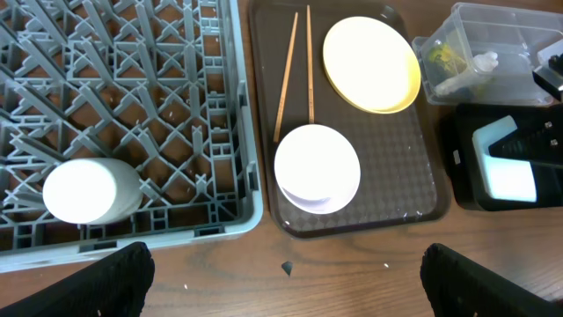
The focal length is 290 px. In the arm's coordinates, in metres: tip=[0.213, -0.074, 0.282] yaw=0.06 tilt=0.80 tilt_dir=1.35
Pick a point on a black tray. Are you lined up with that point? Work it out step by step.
Black tray: pixel (401, 197)
Spot straight below the gripper: (221, 250)
Gap right in the image ≈ 0.272 m
Gap up in the image ≈ 0.080 m
Image right, in the arm's axes = (cos(yaw), sin(yaw)) = (cos(0.06), sin(0.06)) = (0.998, 0.060)
Image up, in the arm's axes = (-sin(yaw), cos(yaw)) = (-0.060, 0.998)
Move = gap right × image right + gap up × image up = 0.272 × (0.998, 0.060) + 0.080 × (-0.060, 0.998) = (0.267, 0.096) m
Goal = tip + move = (0.213, -0.074) + (0.267, 0.096) = (0.480, 0.022) m
Distance to move = √(0.267² + 0.096²) = 0.284 m
Lined up (within 0.02 m)? 0.284 ≥ 0.02, so no
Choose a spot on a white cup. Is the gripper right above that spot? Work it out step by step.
White cup: pixel (92, 195)
Spot straight below the gripper: (221, 250)
Gap right in the image ≈ -0.121 m
Gap up in the image ≈ 0.046 m
Image right, in the arm's axes = (cos(yaw), sin(yaw)) = (cos(0.06), sin(0.06)) = (0.998, 0.060)
Image up, in the arm's axes = (-sin(yaw), cos(yaw)) = (-0.060, 0.998)
Move = gap right × image right + gap up × image up = -0.121 × (0.998, 0.060) + 0.046 × (-0.060, 0.998) = (-0.124, 0.039) m
Goal = tip + move = (0.213, -0.074) + (-0.124, 0.039) = (0.089, -0.035) m
Distance to move = √((-0.124)² + 0.039²) = 0.130 m
Lined up (within 0.02 m)? 0.130 ≥ 0.02, so no
